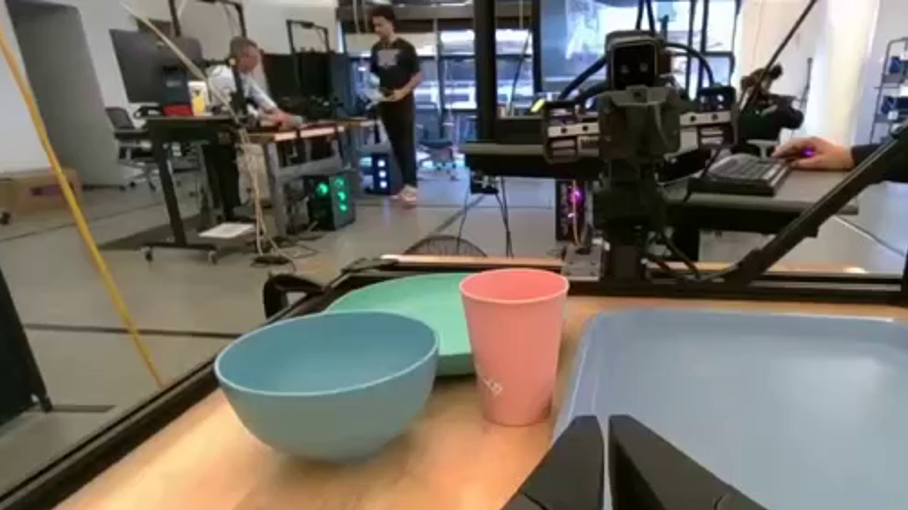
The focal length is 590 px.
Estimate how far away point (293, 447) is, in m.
0.378
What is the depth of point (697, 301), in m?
0.758
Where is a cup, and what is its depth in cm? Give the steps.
Location: (525, 373)
Edge pixels: (514, 270), (514, 425)
Apparent span = 425 - 270 = 155 px
Real span ≈ 12.5 cm
Depth = focal length * real span / apparent span = 590 * 12.5 / 155 = 47.6 cm
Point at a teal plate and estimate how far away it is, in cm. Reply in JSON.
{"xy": [420, 297], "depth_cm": 68.9}
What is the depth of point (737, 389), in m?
0.525
